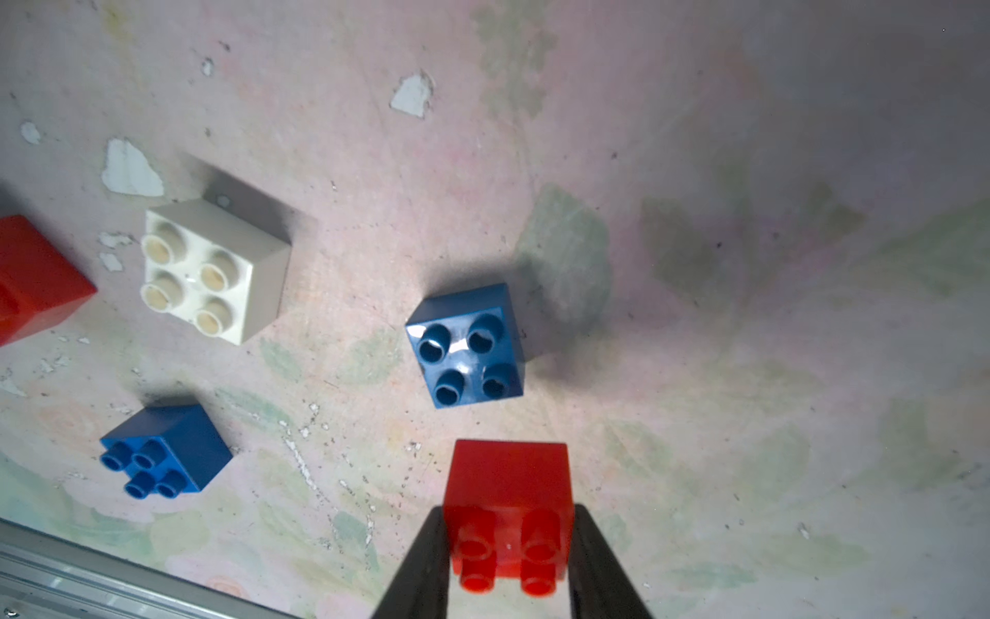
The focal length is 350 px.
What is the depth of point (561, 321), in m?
0.126
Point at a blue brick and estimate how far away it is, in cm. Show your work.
Location: (462, 331)
Opposite edges: (417, 358), (518, 338)
Size in the image = sqrt((518 - 417)^2 + (358 - 338)^2) = 103 px
Actual size ≈ 3.2 cm
Distance = focal length * actual size / size in the image = 350 * 3.2 / 103 = 10.9 cm
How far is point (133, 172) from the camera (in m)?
0.119
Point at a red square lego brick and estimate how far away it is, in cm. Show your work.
Location: (507, 499)
Opposite edges: (444, 515), (573, 520)
Size in the image = sqrt((573 - 444)^2 + (520 - 515)^2) = 129 px
Actual size ≈ 3.2 cm
Distance = focal length * actual size / size in the image = 350 * 3.2 / 129 = 8.7 cm
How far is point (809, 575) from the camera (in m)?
0.172
